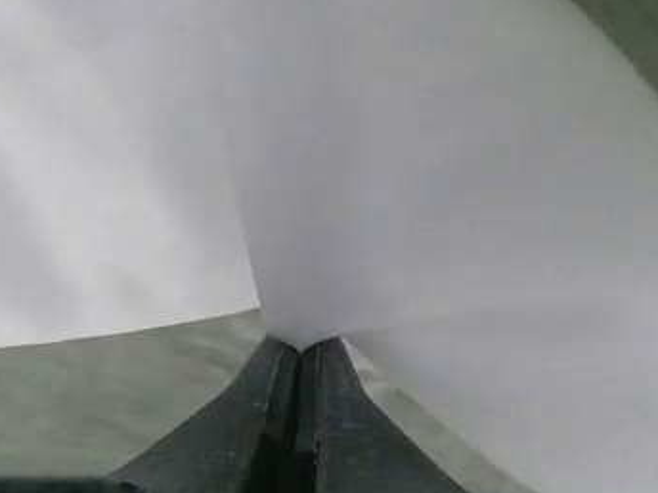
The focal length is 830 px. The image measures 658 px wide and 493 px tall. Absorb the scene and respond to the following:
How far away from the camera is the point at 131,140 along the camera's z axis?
17.8 centimetres

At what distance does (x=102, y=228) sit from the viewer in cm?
19.0

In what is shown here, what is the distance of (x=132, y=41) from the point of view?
0.166 metres

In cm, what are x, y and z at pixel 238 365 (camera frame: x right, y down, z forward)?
(-2.4, 3.1, 21.7)

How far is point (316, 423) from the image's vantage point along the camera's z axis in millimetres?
96

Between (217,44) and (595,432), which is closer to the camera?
(217,44)

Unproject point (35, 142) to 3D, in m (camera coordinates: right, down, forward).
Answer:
(-0.062, -0.022, 0.175)

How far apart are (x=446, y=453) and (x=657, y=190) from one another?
0.098 meters

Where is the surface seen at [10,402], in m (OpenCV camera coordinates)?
(-0.081, 0.040, 0.212)

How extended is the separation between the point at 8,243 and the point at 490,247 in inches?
4.30

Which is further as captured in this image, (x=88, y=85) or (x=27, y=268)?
(x=27, y=268)

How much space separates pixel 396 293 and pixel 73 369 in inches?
3.39

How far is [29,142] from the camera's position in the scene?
17.5 cm

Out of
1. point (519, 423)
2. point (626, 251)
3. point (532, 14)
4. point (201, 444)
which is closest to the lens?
point (201, 444)

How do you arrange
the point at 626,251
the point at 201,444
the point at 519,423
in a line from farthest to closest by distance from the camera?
the point at 519,423, the point at 626,251, the point at 201,444

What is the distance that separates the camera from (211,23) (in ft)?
0.549

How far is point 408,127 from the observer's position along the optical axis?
0.568 ft

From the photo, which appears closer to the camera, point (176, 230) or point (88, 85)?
point (88, 85)

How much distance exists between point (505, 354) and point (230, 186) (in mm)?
77

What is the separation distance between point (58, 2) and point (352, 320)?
0.294 feet

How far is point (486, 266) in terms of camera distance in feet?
0.612

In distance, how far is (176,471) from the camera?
8.2cm
